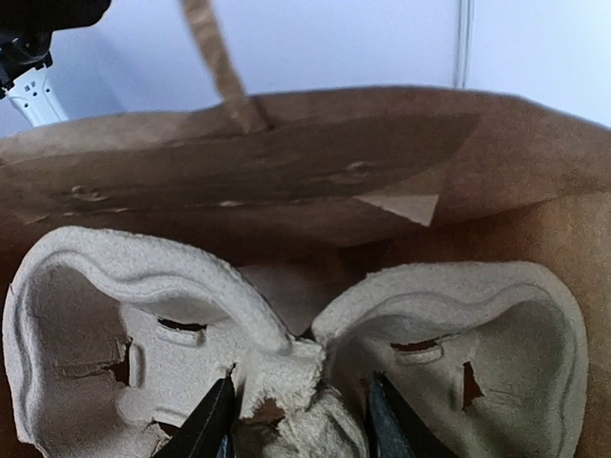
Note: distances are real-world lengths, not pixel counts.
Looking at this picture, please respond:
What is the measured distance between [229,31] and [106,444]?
1.894 feet

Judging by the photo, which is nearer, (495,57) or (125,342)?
(125,342)

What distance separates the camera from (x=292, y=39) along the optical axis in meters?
0.54

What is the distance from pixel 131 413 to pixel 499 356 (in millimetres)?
148

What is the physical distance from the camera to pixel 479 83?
659mm

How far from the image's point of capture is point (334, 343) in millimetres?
75

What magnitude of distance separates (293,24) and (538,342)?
1.958 feet

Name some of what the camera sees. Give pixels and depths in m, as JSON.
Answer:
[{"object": "moulded pulp cup carrier", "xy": [143, 324], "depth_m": 0.114}]

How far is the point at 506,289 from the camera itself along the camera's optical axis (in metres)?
0.07

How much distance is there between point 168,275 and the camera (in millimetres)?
73

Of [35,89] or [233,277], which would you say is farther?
[35,89]

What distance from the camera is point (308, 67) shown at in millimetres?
586

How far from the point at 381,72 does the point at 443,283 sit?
2.244ft

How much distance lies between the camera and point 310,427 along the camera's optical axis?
0.07 m

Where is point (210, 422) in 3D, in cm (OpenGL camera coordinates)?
(-2.1, -4.7, -6.8)

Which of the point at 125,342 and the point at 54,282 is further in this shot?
the point at 125,342

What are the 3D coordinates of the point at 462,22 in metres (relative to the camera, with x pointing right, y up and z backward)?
(0.382, 0.472, -0.597)

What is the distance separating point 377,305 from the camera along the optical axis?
7.5cm
